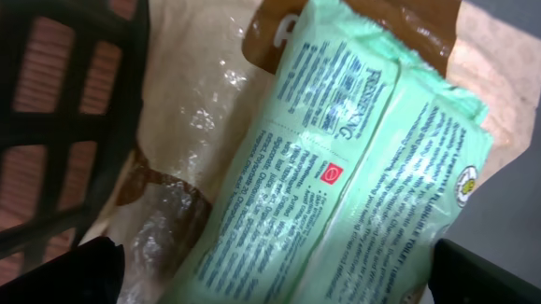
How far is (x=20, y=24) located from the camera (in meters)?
0.075

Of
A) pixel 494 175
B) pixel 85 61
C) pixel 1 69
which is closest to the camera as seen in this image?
pixel 1 69

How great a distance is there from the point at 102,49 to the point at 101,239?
0.064m

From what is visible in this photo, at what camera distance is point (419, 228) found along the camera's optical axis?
0.086 metres

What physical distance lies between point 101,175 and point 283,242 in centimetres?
8.4

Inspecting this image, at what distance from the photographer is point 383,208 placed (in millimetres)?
85

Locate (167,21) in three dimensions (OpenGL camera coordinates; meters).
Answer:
(-0.037, 0.047, -0.107)

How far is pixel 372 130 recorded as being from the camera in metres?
0.081

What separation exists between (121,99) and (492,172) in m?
0.155

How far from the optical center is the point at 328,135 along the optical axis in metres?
0.080

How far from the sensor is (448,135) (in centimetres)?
8.6

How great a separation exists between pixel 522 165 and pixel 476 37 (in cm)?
5.9

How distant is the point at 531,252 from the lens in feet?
0.449

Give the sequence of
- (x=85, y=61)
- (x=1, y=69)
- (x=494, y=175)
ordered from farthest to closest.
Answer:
(x=494, y=175)
(x=85, y=61)
(x=1, y=69)

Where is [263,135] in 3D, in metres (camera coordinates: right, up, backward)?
(-0.002, 0.004, -0.080)

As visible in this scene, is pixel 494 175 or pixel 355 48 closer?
pixel 355 48

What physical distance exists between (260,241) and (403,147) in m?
0.046

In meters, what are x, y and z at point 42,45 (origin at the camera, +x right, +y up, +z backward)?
(-0.063, 0.030, -0.082)

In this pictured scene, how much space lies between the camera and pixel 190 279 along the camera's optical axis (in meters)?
0.080

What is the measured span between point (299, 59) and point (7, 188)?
0.300 feet

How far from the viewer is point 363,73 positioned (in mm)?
80

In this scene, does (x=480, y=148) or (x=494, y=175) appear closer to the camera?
(x=480, y=148)
